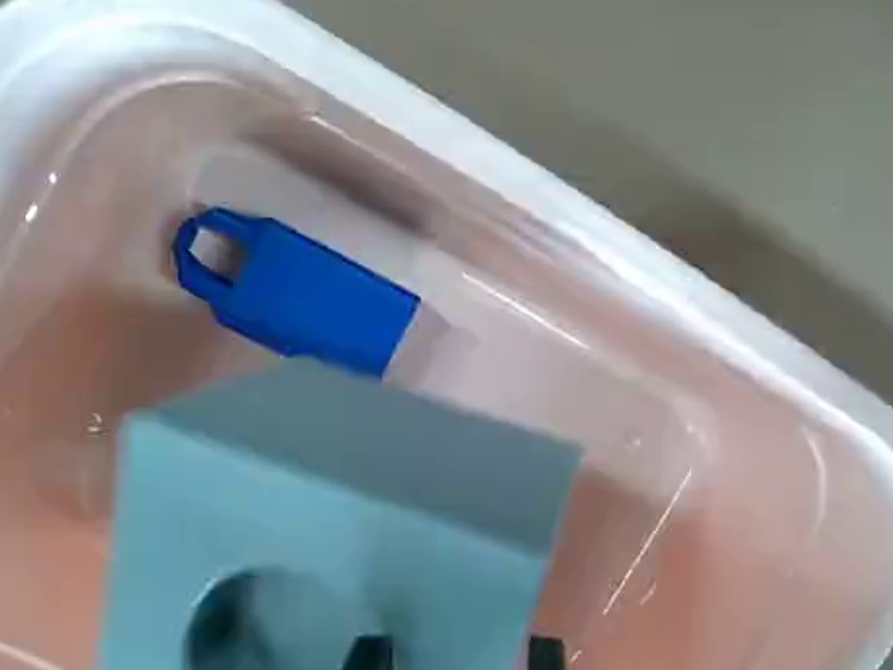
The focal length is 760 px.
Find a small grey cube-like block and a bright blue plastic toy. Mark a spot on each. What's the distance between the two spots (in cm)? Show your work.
Small grey cube-like block: at (331, 578), depth ≈ 14.9 cm
Bright blue plastic toy: at (292, 296), depth ≈ 31.4 cm
Offset in the image plane ≈ 10.0 cm
Depth offset = 31.4 - 14.9 = 16.5 cm
Straight-line distance = √(offset in the image plane² + depth offset²) = √(10.0² + 16.5²) = 19.3 cm
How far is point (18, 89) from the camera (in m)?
0.18
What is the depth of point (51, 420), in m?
0.31
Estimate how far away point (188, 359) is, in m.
0.33
